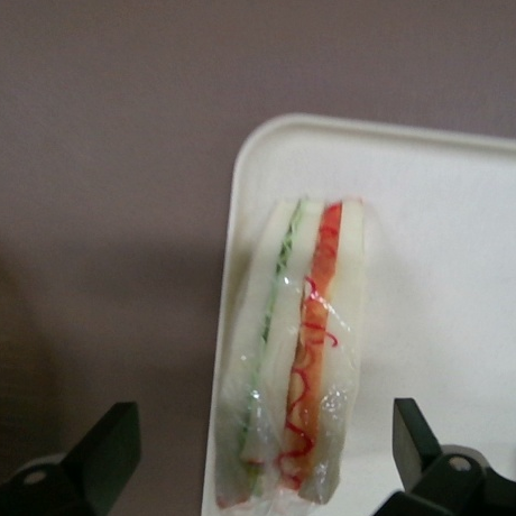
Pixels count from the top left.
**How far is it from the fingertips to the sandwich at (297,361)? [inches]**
0.8 inches

